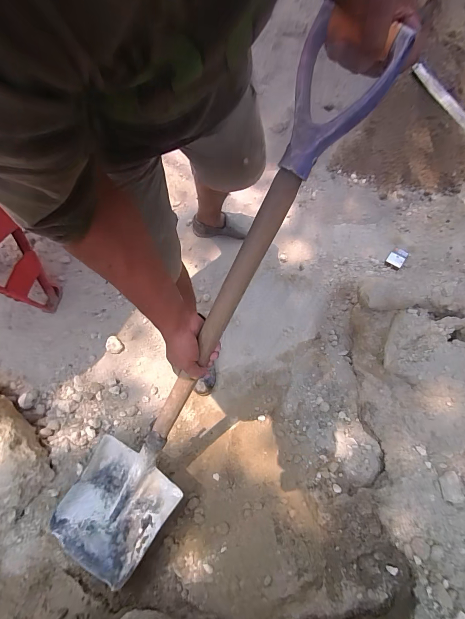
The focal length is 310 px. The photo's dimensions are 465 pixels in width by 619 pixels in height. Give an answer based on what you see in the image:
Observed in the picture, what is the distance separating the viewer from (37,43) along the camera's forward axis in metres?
0.173

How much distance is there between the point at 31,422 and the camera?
91.2 cm

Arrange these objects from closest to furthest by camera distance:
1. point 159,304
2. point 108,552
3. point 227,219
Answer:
point 159,304, point 108,552, point 227,219

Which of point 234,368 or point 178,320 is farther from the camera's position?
point 234,368

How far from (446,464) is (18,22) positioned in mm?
918

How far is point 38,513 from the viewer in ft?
2.466

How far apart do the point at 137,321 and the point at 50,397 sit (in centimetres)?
34.9

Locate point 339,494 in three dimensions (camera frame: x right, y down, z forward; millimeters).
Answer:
(276, 479, 742)

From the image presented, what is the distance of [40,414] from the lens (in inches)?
36.59

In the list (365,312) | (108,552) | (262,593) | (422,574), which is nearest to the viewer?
(422,574)

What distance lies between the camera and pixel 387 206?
1260 millimetres

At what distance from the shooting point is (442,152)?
4.109ft

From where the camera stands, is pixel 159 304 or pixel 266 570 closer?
pixel 159 304

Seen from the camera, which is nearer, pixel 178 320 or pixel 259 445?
pixel 178 320

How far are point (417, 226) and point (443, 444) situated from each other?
2.859 ft

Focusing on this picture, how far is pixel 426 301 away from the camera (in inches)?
29.92

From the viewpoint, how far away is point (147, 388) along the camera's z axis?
3.214 feet

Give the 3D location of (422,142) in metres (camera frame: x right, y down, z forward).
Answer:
(0.773, -0.670, 1.261)

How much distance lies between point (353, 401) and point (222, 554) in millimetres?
536

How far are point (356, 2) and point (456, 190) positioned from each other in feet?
4.049

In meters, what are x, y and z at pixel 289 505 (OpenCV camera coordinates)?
(0.151, 0.521, 0.766)

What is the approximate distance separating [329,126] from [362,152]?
1.100 m

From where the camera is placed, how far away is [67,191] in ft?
0.946
